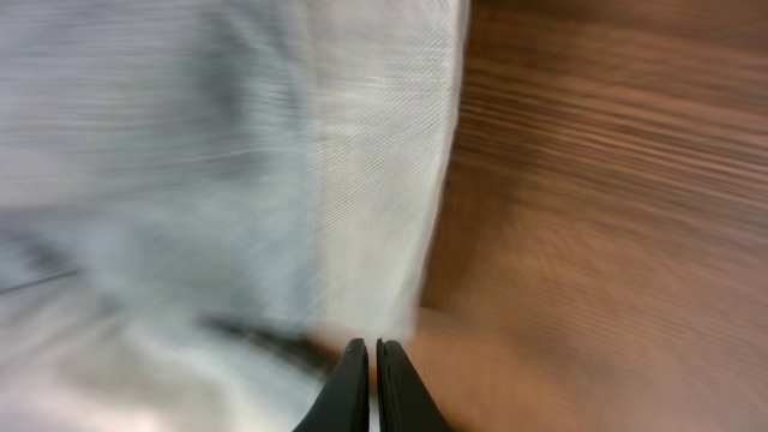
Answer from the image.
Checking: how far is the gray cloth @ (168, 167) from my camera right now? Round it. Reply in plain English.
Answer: The distance between the lens and the gray cloth @ (168, 167) is 0.16 m.
